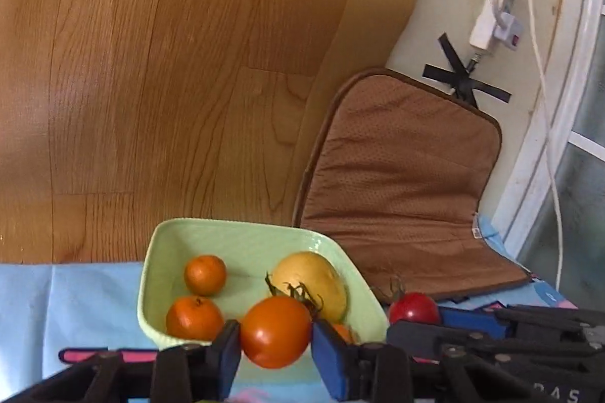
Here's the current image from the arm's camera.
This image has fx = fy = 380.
After swapping the positions of the red cherry tomato @ (419, 303) and the orange cherry tomato @ (276, 330) in an editor, which side of the red cherry tomato @ (419, 303) is the orange cherry tomato @ (276, 330) on, left or right?
Right.
Would turning the camera to the left make the red cherry tomato @ (419, 303) drift toward the edge of the frame?
Yes.
To protect a centred gripper from the brown cushion @ (403, 159), on which side should a bumper pad go, left or right?
Right.
